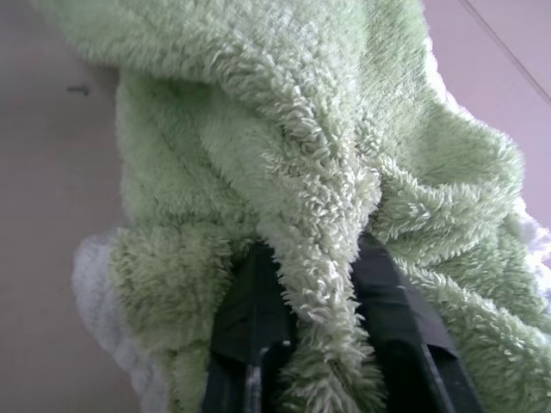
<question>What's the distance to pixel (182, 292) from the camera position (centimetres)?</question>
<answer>7.2cm</answer>
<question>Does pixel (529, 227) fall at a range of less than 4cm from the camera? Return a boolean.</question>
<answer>False</answer>
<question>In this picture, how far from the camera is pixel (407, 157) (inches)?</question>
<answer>3.9in</answer>
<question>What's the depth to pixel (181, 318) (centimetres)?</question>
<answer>7.1cm</answer>
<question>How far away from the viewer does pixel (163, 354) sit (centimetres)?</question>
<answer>7.1cm</answer>
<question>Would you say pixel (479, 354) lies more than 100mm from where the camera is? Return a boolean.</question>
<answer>False</answer>
